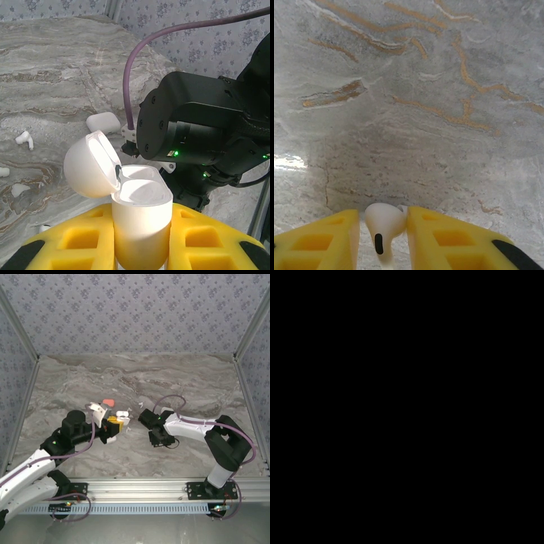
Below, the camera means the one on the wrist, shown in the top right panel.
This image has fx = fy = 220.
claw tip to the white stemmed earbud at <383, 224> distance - 4 millimetres
